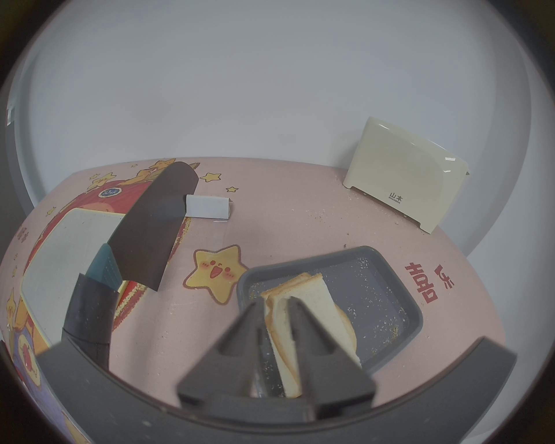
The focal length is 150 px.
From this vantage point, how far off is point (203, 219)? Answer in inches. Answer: 7.0 inches.
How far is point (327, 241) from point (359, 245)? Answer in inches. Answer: 1.8 inches.
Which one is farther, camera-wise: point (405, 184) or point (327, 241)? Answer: Point (405, 184).
